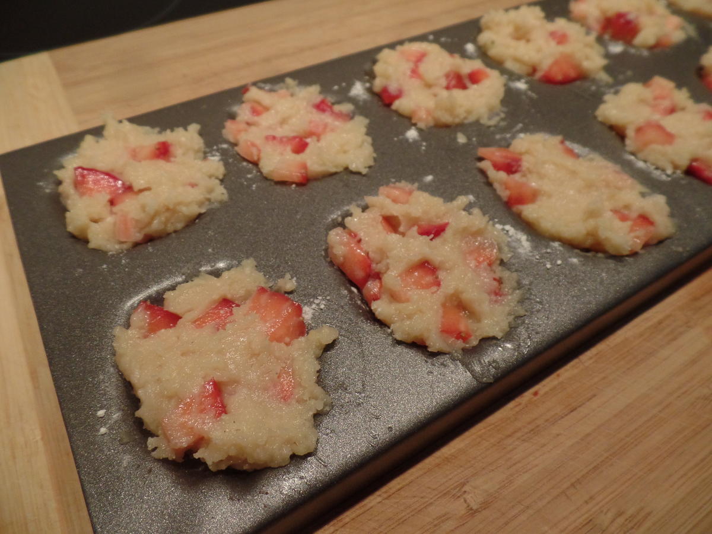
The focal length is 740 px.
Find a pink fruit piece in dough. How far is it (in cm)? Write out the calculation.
Position in the image: (193, 418)
Endpoints: (170, 447), (219, 385)
Size in the image = sqrt((219 - 170)^2 + (447 - 385)^2) = 79 px
Physical size: about 2.2 cm
Depth = focal length * physical size / size in the image = 740 * 2.2 / 79 = 20.6 cm
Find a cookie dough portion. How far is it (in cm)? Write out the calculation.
Position in the image: (225, 372)
Endpoints: (133, 312), (314, 430)
Size in the image = sqrt((314 - 133)^2 + (430 - 312)^2) = 216 px
Physical size: about 6.4 cm
Depth = focal length * physical size / size in the image = 740 * 6.4 / 216 = 21.9 cm
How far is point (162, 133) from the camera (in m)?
0.287
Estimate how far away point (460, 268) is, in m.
0.247
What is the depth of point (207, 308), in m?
0.235
